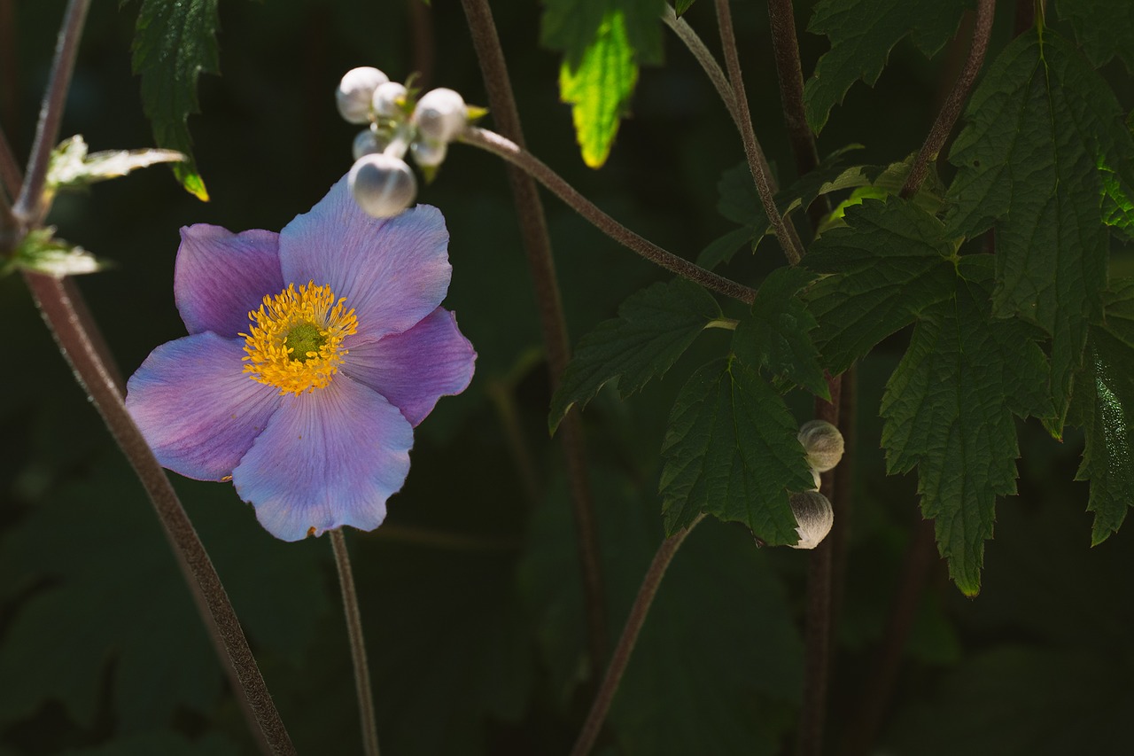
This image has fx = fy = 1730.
> how far is it the purple anemone flower @ (306, 362) to the green leaf @ (963, 416)
Just about 11.1 cm.
> What's the distance from my viewpoint to the green leaf @ (963, 416)?
27.2 cm or so.
> Are the camera and the bud cluster @ (395, 136) separated by more than 20 cm? (yes/no)
Yes
> Camera-to-pink-tinged petal @ (326, 461) range?
It's roughly 29.2 cm from the lens.
> Determine the distance from the yellow stamen ring @ (300, 331) to the flower stem @ (601, 217).
6.3 cm
> In three-dimensional space, how far apart are the pink-tinged petal @ (326, 461) and the bud cluster @ (395, 136)?
About 6.6 cm, straight-line.
